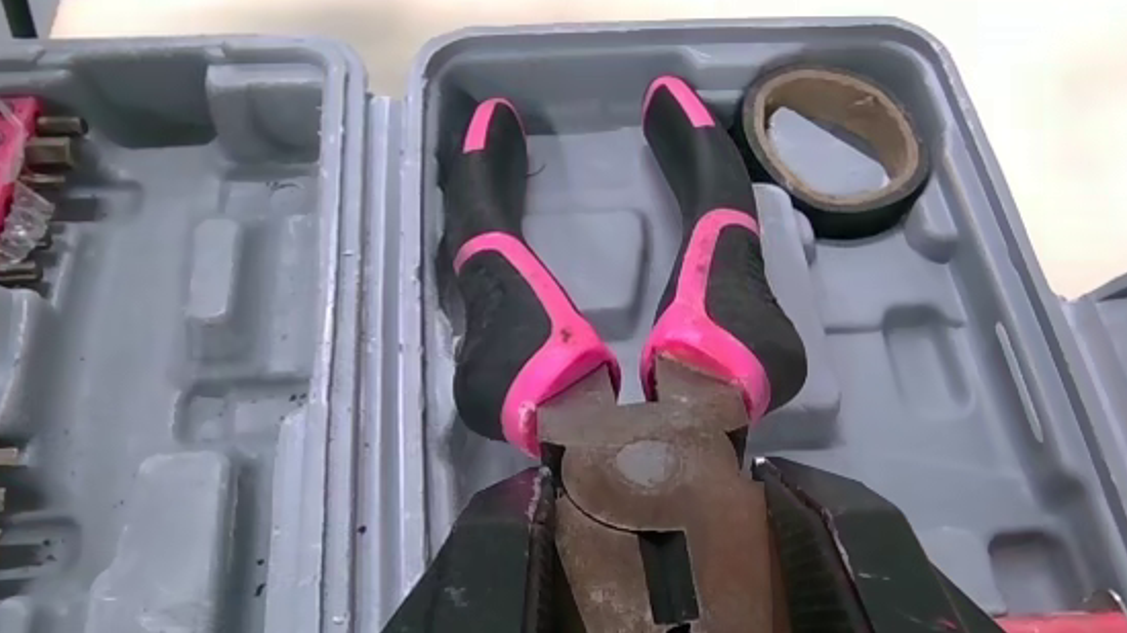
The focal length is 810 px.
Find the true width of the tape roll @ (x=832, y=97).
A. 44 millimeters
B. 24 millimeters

A

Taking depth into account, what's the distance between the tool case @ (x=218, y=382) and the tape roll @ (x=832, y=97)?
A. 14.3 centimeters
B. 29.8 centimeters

A

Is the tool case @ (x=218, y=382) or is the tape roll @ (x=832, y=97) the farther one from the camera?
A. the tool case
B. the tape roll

B

